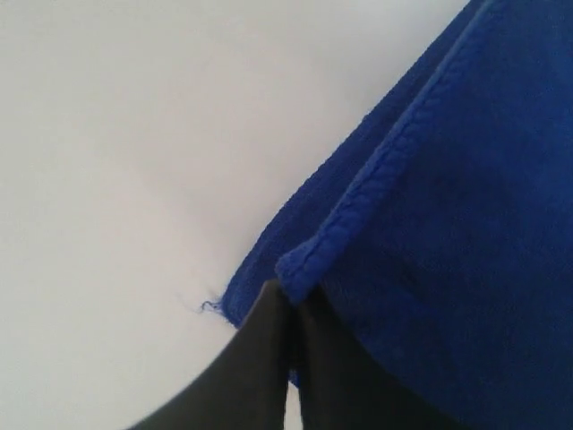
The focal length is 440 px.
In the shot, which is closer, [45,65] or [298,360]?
[298,360]

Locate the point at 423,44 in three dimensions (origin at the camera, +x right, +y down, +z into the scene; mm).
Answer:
(71, -76, 225)

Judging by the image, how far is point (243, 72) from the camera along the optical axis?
0.243m

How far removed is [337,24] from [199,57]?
7.9 centimetres

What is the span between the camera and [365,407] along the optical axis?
0.064 meters

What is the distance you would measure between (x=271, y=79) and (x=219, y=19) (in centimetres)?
5.4

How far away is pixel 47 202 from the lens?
24.0cm

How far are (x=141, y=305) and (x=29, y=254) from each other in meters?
0.071

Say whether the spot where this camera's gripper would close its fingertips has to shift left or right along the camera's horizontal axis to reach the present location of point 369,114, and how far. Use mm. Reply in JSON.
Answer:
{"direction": "right", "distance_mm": 40}

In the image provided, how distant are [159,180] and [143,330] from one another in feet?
0.246

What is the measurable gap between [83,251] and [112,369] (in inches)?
2.39

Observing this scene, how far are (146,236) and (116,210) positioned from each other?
23 millimetres

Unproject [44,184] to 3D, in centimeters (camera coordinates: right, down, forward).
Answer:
(-13.2, -0.6, 24.4)

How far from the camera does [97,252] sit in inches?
8.88

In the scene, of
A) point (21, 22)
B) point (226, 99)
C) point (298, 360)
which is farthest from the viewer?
point (21, 22)

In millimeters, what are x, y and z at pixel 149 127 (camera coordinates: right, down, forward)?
(-74, -37, 243)

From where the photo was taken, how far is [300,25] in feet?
0.805

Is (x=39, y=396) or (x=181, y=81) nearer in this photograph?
(x=39, y=396)

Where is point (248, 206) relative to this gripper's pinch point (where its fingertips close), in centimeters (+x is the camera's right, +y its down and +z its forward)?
(-1.9, -2.6, 9.5)

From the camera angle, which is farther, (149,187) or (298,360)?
(149,187)

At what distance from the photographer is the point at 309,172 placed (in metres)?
0.212

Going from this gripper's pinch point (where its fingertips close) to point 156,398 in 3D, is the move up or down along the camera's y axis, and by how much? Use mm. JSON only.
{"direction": "down", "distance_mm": 58}

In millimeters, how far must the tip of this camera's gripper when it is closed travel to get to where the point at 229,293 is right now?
87

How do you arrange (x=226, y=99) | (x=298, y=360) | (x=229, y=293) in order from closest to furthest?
1. (x=298, y=360)
2. (x=229, y=293)
3. (x=226, y=99)

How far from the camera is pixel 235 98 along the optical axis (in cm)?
23.9

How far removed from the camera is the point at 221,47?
0.252m

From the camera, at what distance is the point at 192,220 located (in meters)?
0.221
